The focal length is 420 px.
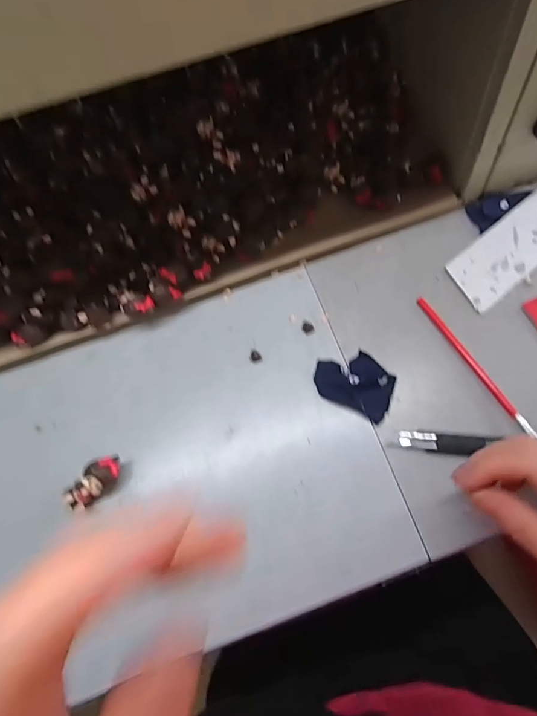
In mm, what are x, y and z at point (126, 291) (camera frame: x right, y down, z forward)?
(-125, -61, 379)

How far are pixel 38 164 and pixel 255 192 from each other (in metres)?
0.216

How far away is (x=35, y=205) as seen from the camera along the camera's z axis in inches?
15.93

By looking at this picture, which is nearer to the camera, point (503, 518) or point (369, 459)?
point (503, 518)

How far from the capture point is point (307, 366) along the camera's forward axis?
363 millimetres

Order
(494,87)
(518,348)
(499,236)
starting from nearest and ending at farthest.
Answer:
(494,87) < (518,348) < (499,236)

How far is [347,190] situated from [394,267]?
92 millimetres

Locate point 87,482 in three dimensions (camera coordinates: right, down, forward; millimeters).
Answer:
(-135, 91, 337)

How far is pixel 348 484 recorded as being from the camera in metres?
0.328

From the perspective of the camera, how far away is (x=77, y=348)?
0.406 metres

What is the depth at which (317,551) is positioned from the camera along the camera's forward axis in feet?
1.034

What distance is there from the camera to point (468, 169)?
1.167 ft

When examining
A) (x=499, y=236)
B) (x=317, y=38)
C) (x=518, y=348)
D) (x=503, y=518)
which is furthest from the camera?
(x=317, y=38)

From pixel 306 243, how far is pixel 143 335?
178 mm

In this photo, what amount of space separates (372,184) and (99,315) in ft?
0.912

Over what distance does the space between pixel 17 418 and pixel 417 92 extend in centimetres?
48.0

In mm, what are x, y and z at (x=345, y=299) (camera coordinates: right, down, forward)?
(72, -56, 382)

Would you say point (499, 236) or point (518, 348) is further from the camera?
point (499, 236)

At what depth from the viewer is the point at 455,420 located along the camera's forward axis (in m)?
0.325

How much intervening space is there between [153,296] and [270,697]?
396 millimetres

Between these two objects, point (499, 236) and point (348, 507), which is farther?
point (499, 236)

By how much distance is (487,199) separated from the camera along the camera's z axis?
38.6 cm

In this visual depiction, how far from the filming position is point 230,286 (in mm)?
399
